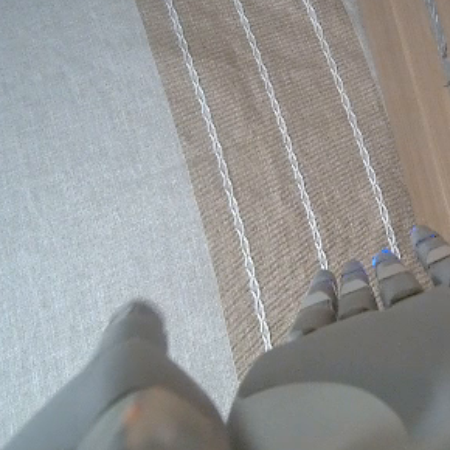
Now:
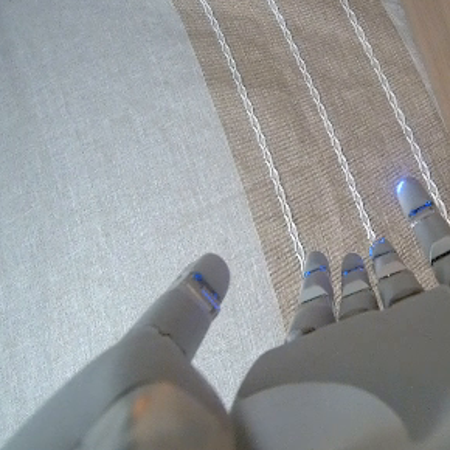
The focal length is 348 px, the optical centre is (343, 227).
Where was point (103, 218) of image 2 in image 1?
[32, 180]
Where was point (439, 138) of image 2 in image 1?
[381, 126]
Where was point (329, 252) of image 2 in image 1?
[270, 229]
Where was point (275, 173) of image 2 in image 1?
[219, 147]
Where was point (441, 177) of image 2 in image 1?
[380, 163]
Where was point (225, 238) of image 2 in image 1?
[164, 209]
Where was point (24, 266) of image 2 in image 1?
out of view
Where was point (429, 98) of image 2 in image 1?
[373, 86]
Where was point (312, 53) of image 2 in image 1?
[263, 28]
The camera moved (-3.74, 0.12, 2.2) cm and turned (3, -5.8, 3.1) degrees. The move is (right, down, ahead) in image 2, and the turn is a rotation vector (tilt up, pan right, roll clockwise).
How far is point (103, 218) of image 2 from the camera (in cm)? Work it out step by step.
In image 1: (32, 180)
Lens distortion: small
Without the rotation = (32, 180) rotated by (-3, 5.8, -3.1) degrees = (90, 216)
Disparity in x = 90 - 103 = -13 px
Pixels from centre = 90 - 343 = -253 px
Depth = (focal length * move right - pixels from centre * move ahead) / disparity = (348 * (-3.74) - (-253) * 2.2) / (-13) = (-1301.52 - (-556.6)) / (-13) = -744.92 / (-13) = 57.3 cm
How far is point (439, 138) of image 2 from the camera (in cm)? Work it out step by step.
In image 1: (381, 126)
Lens distortion: small, but non-square pixels can throw off triangulation
Depth by eye ~ 52.0 cm
